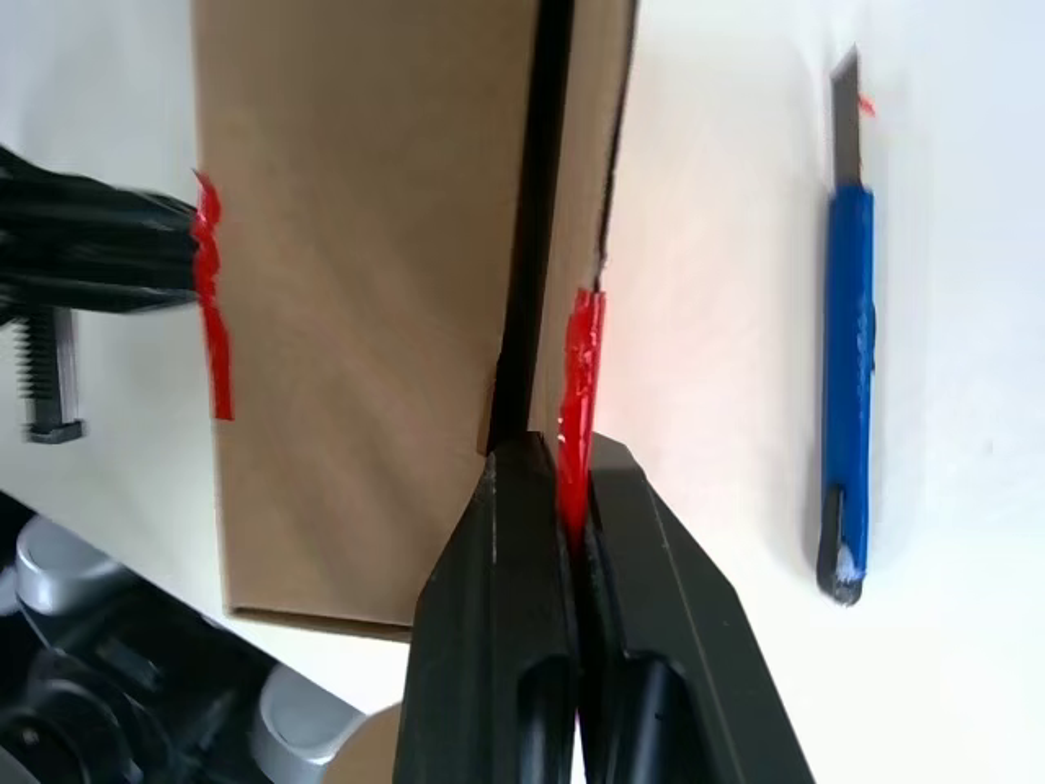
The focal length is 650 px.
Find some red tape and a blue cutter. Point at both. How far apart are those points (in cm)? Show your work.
Red tape: pixel (590, 306), depth ≈ 7.6 cm
Blue cutter: pixel (851, 224), depth ≈ 17.3 cm
Offset across the image ≈ 9.0 cm
Depth offset = 17.3 - 7.6 = 9.7 cm
Total distance = √(offset across the image² + depth offset²) = √(9.0² + 9.7²) = 13.2 cm
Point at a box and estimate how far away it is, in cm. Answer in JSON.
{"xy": [409, 154], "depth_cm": 10.0}
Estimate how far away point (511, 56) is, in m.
0.10
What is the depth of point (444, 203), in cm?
10.2
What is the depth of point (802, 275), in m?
0.18
